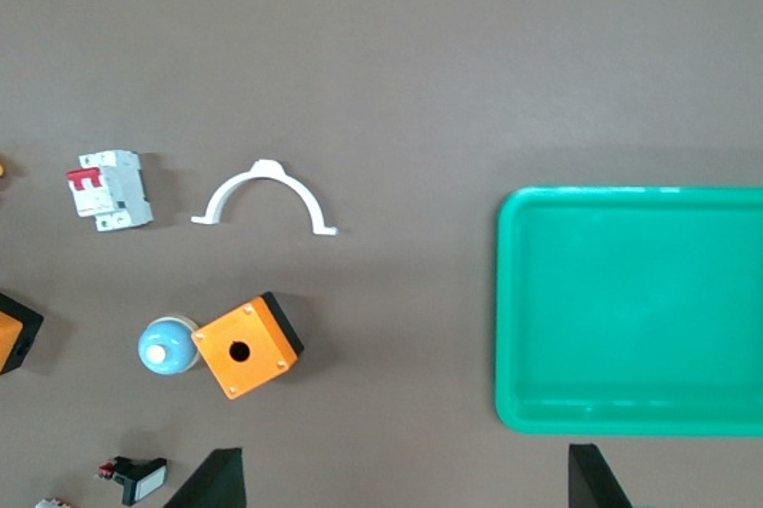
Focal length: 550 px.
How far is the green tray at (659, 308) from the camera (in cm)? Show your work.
Real size ≈ 26.1 cm
Edges: (661, 187), (661, 434)
Size in the image = 434 − 187 = 247 px
Distance = focal length × real size / size in the image = 550 × 26.1 / 247 = 58.1 cm
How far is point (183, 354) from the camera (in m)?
0.578
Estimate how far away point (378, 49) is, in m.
0.561
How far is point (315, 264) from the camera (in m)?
0.595
